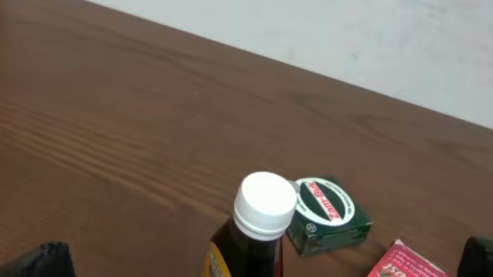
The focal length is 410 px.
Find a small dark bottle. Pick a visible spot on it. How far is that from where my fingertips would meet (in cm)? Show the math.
Where the fingertips would meet: at (252, 260), depth: about 9.5 cm
Small dark bottle: at (242, 272), depth: about 20.8 cm
Ahead = object depth - fingertip depth = 20.8 - 9.5 = 11.3 cm
Right of the fingertips: about -0.7 cm
Down from the fingertips: about 4.6 cm
Straight-line distance = sqrt(ahead^2 + right^2 + down^2) = sqrt(11.3^2 + (-0.7)^2 + 4.6^2) = 12.2 cm
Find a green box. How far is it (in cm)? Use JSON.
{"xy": [330, 226], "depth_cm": 31.4}
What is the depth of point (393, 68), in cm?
58.5
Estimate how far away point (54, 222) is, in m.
0.289
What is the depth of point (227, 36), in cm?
62.1
